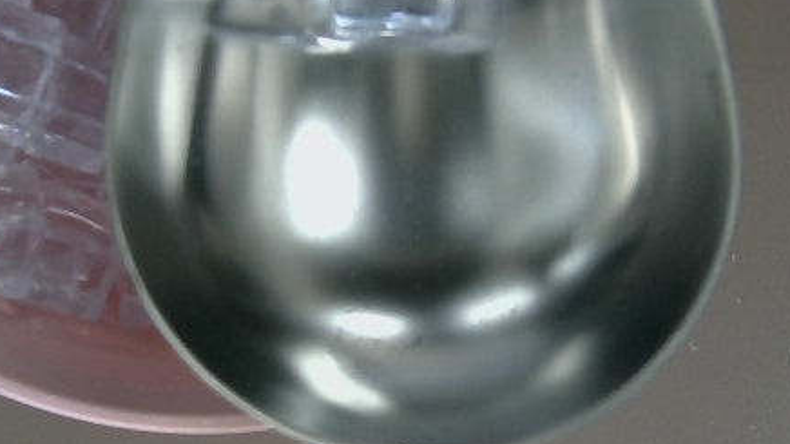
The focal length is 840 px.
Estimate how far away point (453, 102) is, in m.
0.134
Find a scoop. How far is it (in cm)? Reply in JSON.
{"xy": [421, 231], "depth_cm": 13.1}
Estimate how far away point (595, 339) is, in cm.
12.8
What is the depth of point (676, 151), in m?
0.136
